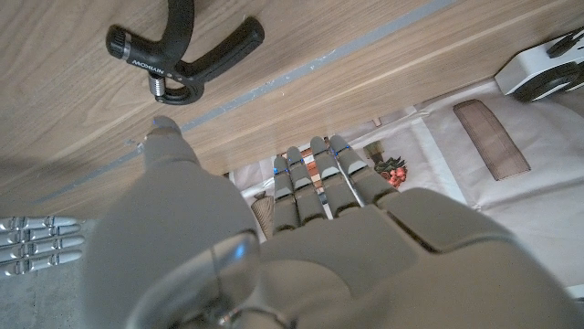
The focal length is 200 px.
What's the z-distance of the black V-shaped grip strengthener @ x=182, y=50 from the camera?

about 7.7 inches

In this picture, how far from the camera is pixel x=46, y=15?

about 6.6 inches

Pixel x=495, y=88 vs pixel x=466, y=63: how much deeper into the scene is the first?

about 2.4 inches

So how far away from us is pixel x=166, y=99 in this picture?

about 10.1 inches

